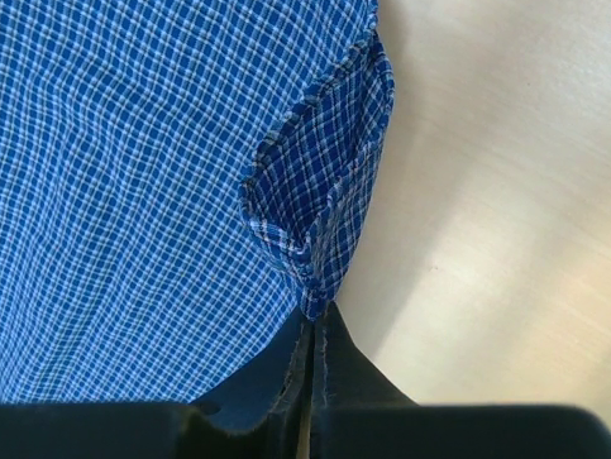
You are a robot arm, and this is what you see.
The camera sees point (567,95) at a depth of 182 mm.
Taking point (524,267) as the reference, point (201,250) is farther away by 36 mm.
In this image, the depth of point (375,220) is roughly 219 mm.
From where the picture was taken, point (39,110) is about 238 mm away.
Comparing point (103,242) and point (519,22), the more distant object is point (103,242).
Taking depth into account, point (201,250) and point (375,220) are 86 mm apart.
